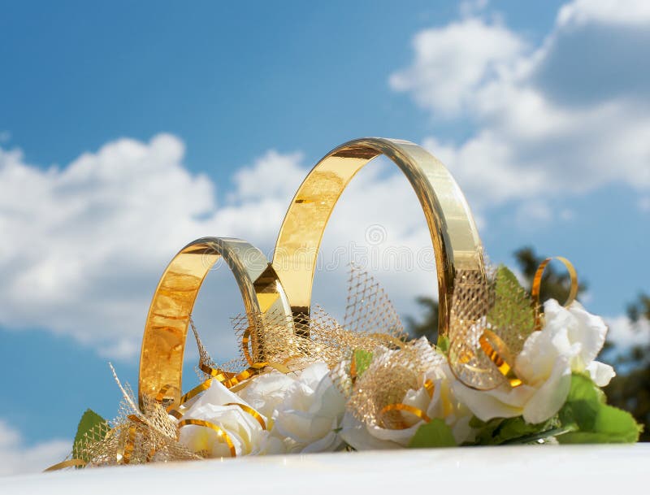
Prompt: Guess the length of the curled gold ribbon at (x=539, y=285). (Unit: cm) No need to be exact.
Response: It comes to about 7 cm.

Prompt: Do you know how wide the curled gold ribbon at (x=539, y=285) is (cm)? No need to be exact.
Response: Probably around 4 cm.

Prompt: Roughly how far is the floral arrangement at (x=359, y=353) from the gold ribbon at (x=214, y=427) in the actual scene (cm)? No need to be exact.
Response: 17 cm or so.

